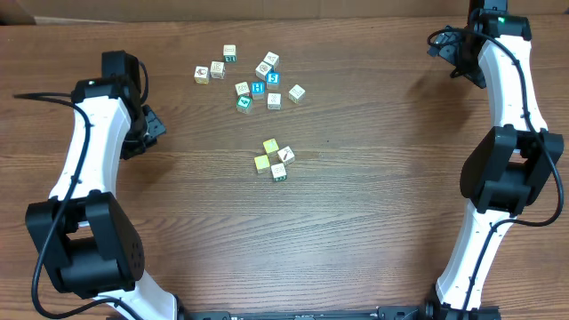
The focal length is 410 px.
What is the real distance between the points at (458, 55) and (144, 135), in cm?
61.7
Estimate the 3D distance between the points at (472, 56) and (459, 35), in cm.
10.8
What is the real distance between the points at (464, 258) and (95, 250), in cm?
52.9
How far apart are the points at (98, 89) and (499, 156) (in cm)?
56.2
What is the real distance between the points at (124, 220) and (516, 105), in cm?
53.5
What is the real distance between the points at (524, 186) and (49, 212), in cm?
60.5
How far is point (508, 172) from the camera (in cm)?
57.2
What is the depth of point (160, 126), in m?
0.771
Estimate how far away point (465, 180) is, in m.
0.612
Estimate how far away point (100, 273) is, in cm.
46.6
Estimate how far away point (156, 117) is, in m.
0.774
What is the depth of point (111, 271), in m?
0.466
